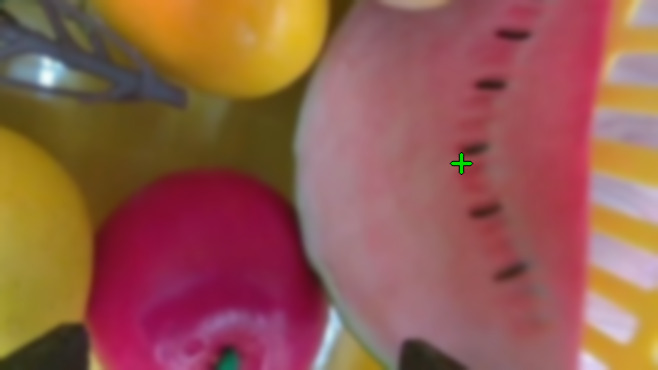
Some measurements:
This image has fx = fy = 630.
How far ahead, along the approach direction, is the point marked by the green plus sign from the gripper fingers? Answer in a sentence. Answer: The remaining forward travel before the fingers are even with the point marked by the green plus sign is 3.6 centimetres.
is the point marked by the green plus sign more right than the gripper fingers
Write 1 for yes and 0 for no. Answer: 1
